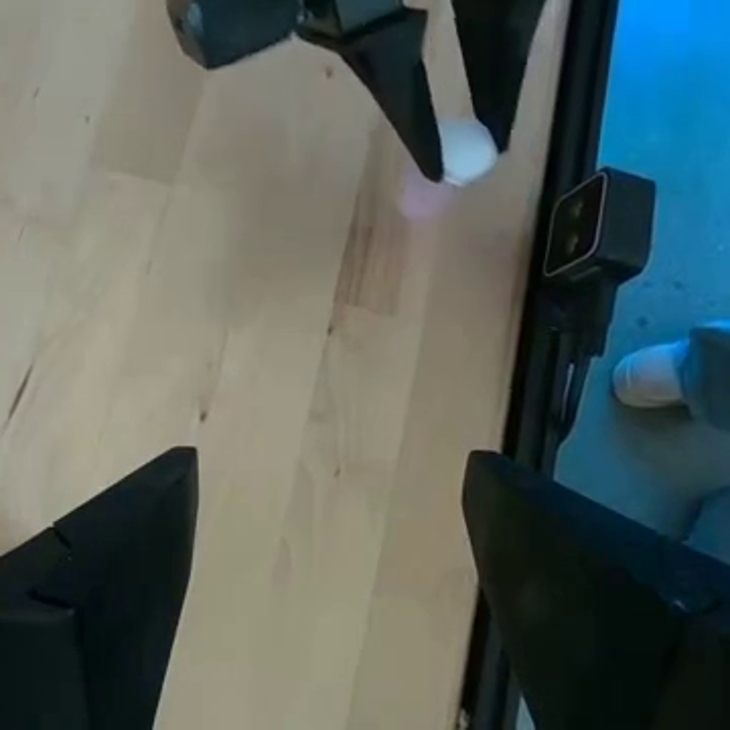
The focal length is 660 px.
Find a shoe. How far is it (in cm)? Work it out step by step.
Location: (647, 382)
Endpoints: (648, 347), (648, 406)
Size in pixels = 406 - 347 = 59 px
Actual size: about 10.6 cm
Depth = focal length * actual size / size in pixels = 660 * 10.6 / 59 = 118.6 cm
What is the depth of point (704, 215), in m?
1.305
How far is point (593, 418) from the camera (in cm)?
120.5
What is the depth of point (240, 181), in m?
0.344
